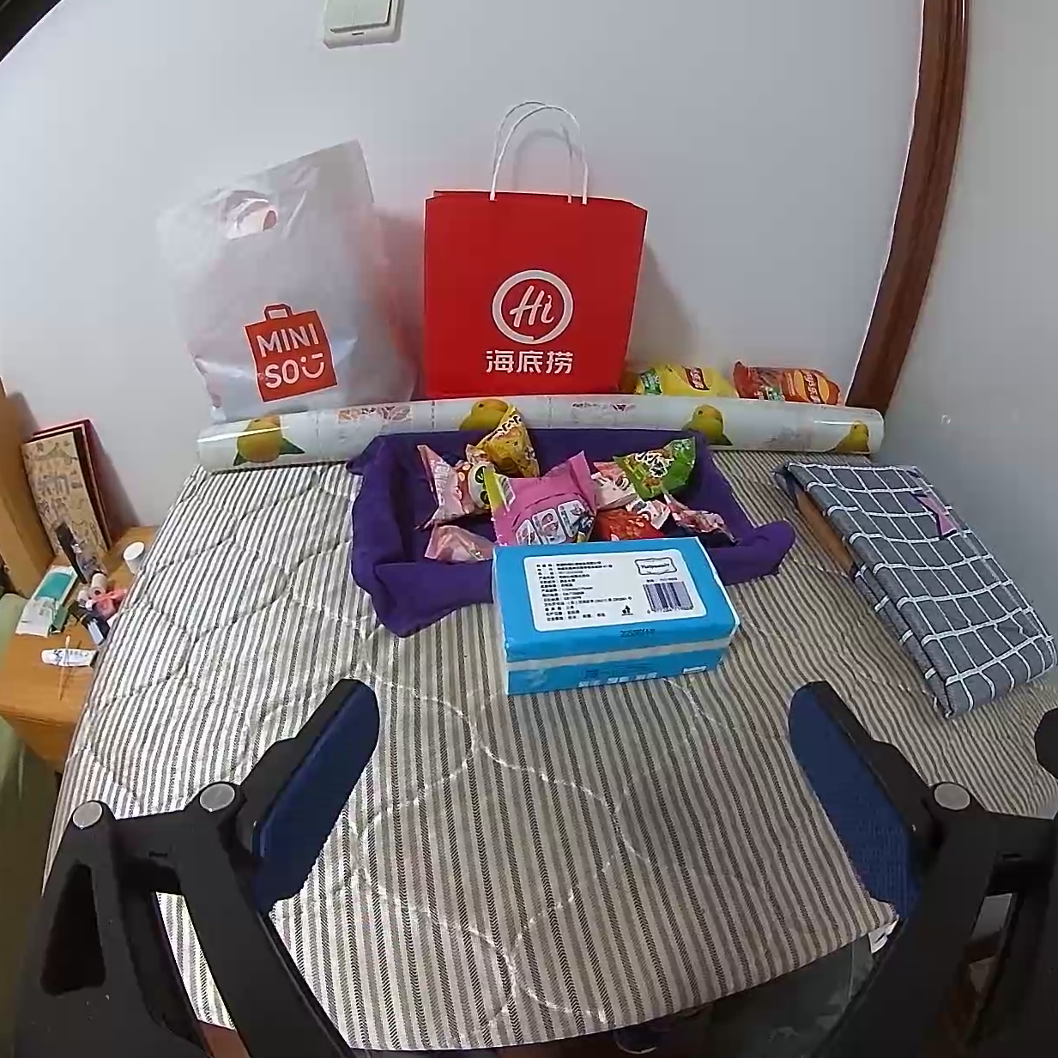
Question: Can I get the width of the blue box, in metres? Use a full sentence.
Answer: A grasp on the blue box requires a jaw opening of about 0.098 m.

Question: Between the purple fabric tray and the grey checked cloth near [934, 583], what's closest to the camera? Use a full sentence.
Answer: Comparing how far the purple fabric tray and the grey checked cloth near [934, 583] are from the camera, the nearer is the purple fabric tray.

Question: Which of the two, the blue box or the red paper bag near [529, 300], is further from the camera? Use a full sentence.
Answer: From the camera's viewpoint, the farther of the blue box and the red paper bag near [529, 300] is the red paper bag.

